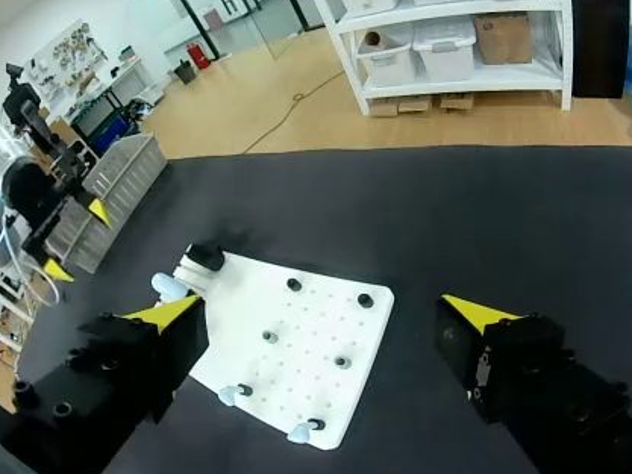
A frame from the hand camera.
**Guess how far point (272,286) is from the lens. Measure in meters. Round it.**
0.35

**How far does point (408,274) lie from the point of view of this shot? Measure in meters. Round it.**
0.29

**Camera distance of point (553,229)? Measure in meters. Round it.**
0.25

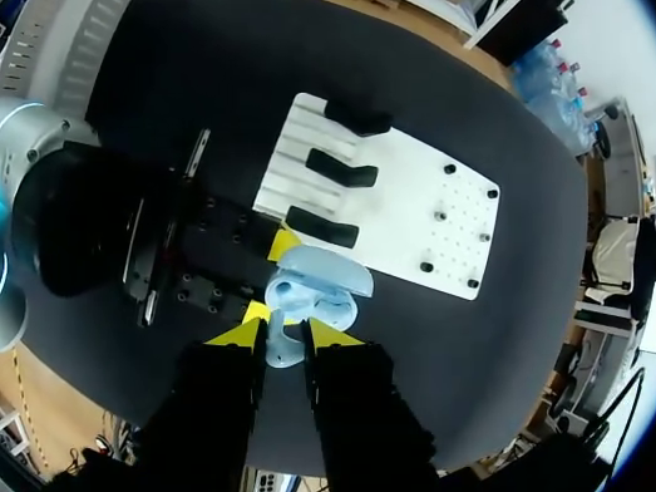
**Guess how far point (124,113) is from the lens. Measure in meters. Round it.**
0.22

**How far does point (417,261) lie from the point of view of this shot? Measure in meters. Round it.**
0.29

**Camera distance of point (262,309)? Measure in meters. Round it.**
0.14

